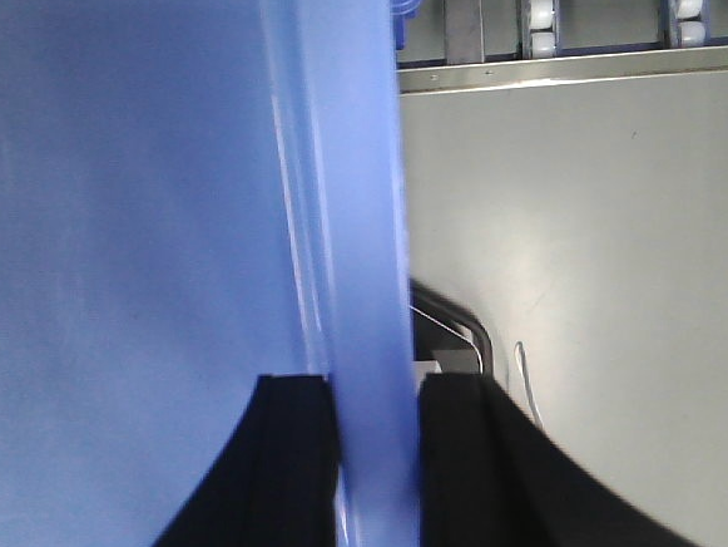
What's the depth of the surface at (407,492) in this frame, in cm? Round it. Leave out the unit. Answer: 11
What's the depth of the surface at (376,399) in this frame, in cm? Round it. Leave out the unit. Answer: 11
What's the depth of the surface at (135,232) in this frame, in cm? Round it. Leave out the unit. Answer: 18
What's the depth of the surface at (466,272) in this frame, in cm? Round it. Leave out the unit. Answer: 109
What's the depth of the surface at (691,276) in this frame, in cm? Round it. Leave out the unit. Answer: 95
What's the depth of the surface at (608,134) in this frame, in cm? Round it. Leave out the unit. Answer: 93
